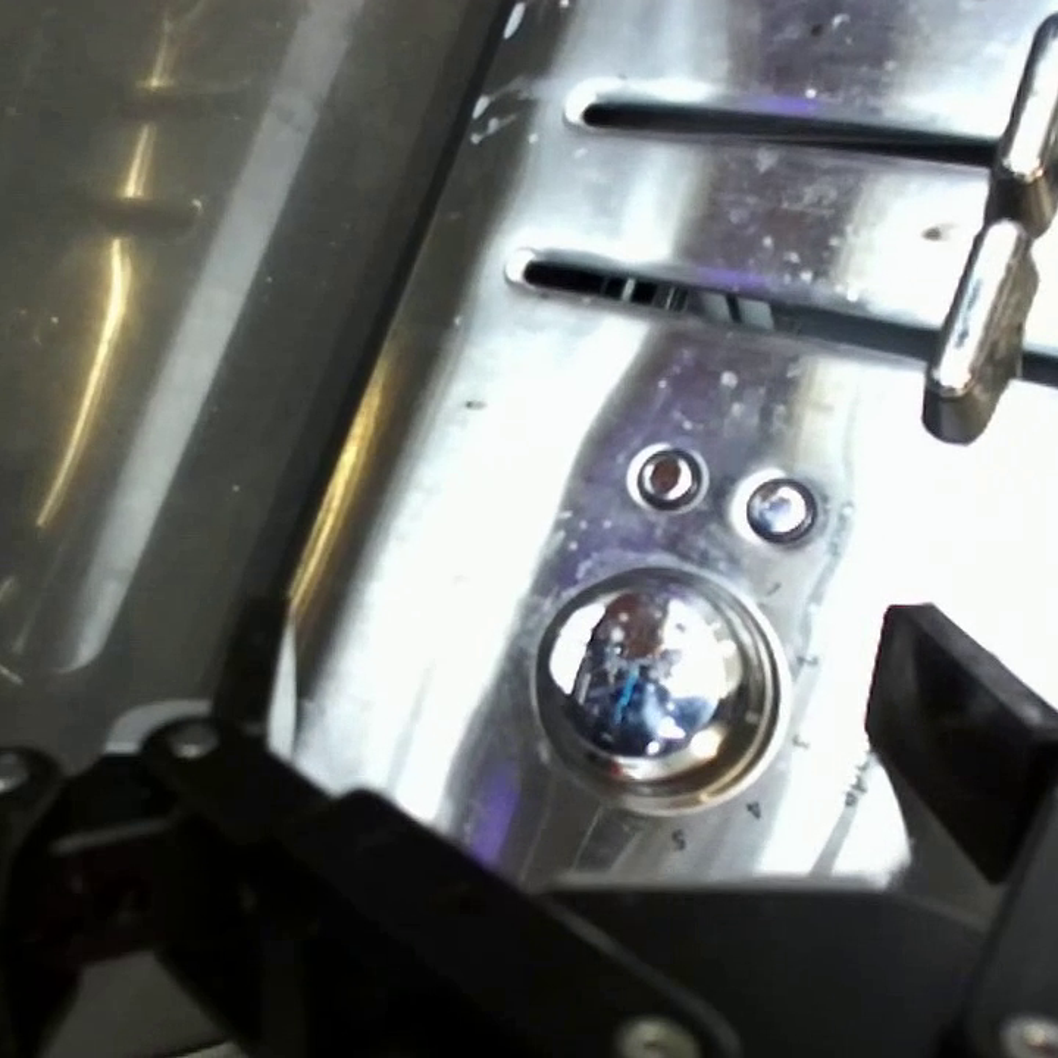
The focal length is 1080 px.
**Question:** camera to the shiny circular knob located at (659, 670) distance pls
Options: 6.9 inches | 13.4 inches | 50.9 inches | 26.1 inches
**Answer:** 6.9 inches

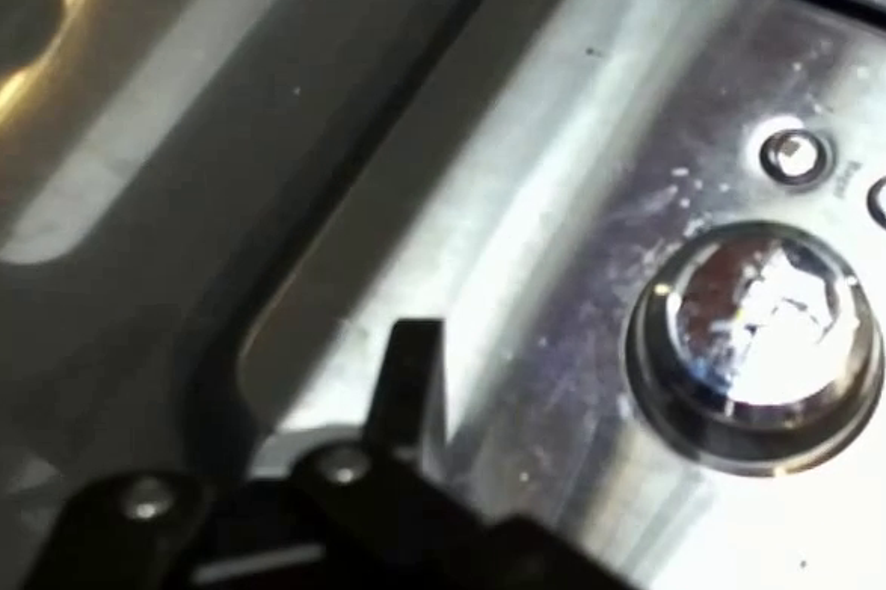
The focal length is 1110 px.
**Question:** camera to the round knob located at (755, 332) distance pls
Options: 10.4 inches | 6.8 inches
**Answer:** 6.8 inches

